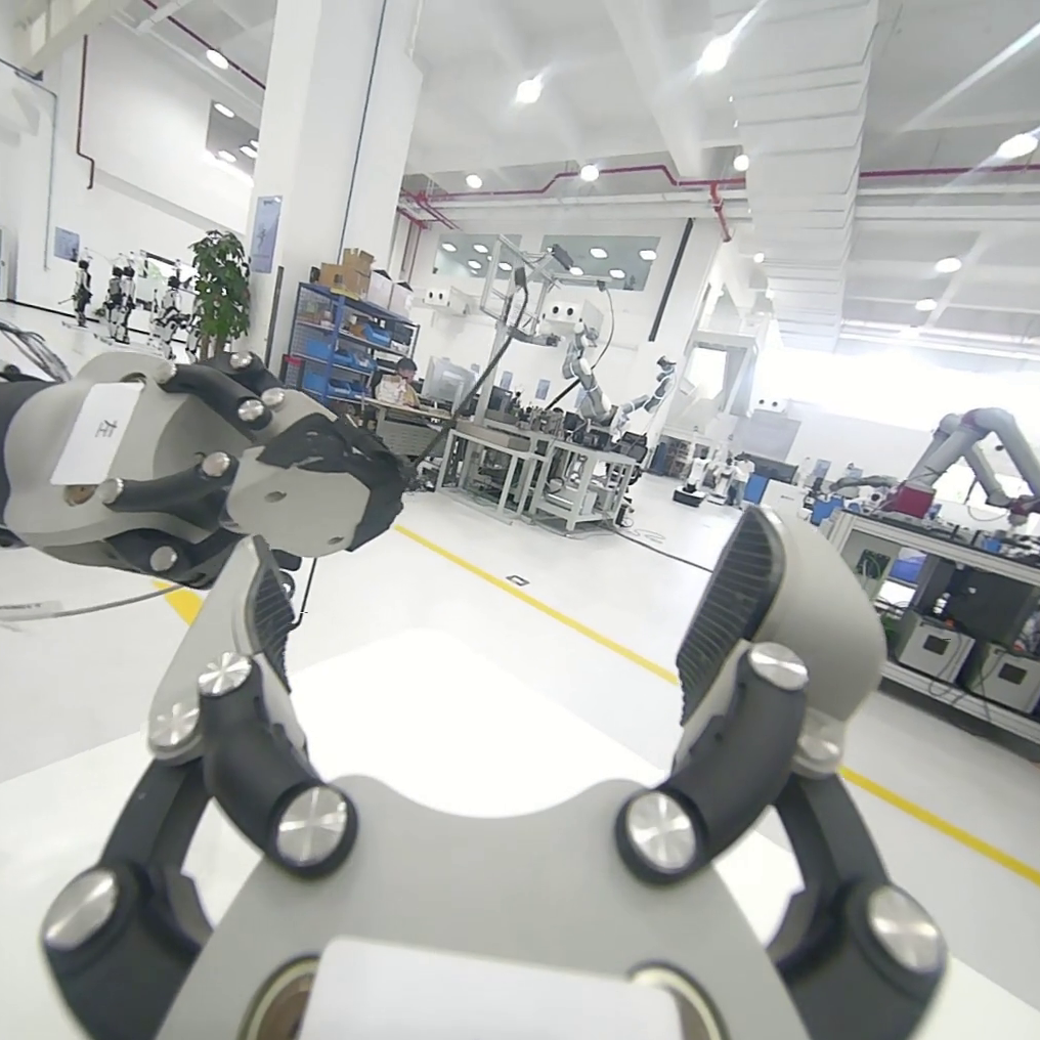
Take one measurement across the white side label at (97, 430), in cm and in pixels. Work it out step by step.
Physical span ≈ 3.8 cm
Endpoints: (76, 485), (116, 383)
Span in pixels = sqrt((116 - 76)^2 + (485 - 383)^2) = 110 px
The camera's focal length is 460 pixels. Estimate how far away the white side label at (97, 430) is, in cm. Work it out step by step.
Depth = focal length * physical span / span in pixels = 460 * 3.8 / 110 = 15.9 cm
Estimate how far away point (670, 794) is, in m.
0.062
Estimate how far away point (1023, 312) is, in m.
4.695
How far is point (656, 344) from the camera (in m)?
5.759
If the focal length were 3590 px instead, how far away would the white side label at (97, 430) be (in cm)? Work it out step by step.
Depth = focal length * physical span / span in pixels = 3590 * 3.8 / 110 = 124.0 cm
